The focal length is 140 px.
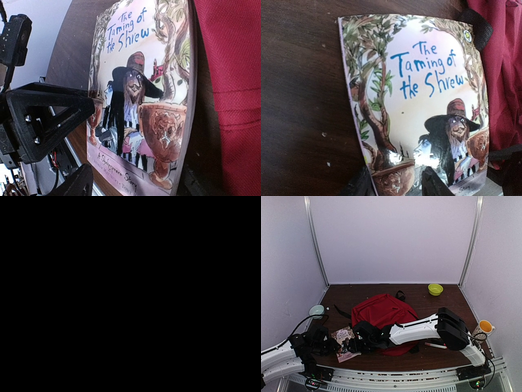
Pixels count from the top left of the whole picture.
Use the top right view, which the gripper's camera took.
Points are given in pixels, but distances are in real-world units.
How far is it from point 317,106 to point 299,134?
24 millimetres

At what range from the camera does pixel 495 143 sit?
14.2 centimetres

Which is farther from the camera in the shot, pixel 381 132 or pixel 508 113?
pixel 508 113

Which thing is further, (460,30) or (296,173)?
(460,30)

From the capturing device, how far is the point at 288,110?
0.230 ft

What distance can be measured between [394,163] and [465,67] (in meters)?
0.10

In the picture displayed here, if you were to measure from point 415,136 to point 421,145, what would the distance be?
0.01 m

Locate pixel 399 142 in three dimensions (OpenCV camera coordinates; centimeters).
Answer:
(0.4, 2.9, 9.5)

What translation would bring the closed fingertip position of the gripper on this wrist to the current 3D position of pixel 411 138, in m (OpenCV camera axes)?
(0.011, -0.027, 0.004)

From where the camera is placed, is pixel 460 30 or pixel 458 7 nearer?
pixel 460 30

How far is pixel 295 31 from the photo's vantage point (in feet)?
0.22

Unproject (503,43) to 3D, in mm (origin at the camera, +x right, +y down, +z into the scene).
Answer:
(120, -65, 110)

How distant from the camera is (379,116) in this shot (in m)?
0.09

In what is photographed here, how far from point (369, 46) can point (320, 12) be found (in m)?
0.05

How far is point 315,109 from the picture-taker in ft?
0.26

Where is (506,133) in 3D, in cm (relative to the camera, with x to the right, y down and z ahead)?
(16.4, 4.6, 15.2)

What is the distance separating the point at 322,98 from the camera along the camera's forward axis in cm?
8.0

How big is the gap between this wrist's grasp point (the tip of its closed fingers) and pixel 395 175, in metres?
0.004

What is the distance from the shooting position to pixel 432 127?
10.3 centimetres

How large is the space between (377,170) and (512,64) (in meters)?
0.21

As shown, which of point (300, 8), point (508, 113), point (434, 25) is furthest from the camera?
point (508, 113)

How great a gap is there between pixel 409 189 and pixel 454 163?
0.158 ft

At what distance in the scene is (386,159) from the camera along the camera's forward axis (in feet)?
0.30

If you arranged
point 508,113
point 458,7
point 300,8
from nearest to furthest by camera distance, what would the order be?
point 300,8, point 458,7, point 508,113

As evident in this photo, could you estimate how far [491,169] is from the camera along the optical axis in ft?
0.48

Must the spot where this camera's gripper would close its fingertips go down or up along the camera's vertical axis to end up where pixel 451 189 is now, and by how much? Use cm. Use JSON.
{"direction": "down", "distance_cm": 3.8}

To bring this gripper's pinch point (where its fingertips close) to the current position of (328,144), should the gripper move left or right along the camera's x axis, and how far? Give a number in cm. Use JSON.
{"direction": "left", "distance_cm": 4.6}
